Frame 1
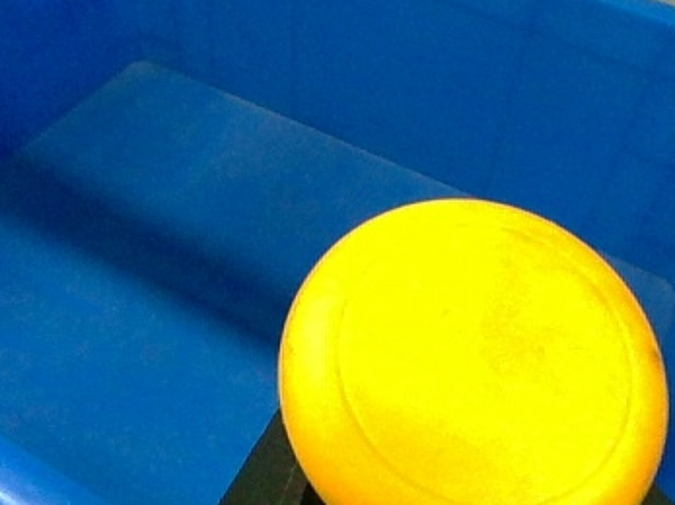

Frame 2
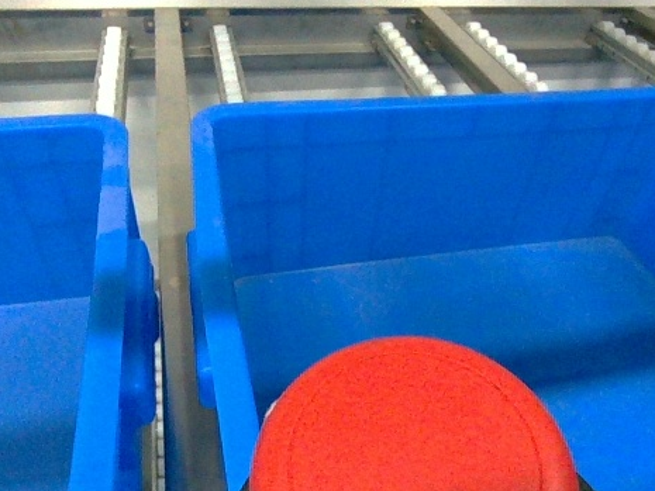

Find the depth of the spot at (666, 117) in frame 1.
14.9 in
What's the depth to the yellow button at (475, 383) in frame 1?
2.7 in
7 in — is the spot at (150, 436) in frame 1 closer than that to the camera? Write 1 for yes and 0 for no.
0
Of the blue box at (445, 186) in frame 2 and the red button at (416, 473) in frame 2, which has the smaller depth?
the red button
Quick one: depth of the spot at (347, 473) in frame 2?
2.5 in
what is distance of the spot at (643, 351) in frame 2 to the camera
18.5 in
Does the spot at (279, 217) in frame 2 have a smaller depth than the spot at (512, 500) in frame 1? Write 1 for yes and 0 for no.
0
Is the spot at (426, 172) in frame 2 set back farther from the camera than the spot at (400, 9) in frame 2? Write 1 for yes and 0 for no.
0
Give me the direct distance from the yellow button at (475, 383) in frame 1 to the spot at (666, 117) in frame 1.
13.8 in
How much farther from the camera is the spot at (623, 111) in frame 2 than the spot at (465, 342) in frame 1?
15.7 in
